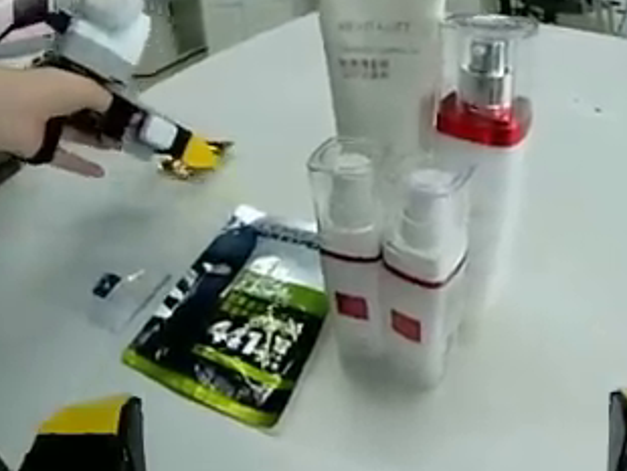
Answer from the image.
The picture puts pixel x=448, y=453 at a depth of 17.7 cm.
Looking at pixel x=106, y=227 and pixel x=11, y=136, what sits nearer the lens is pixel x=11, y=136.
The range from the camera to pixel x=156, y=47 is 340.2 cm.
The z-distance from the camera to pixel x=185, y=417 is 21.3 cm.
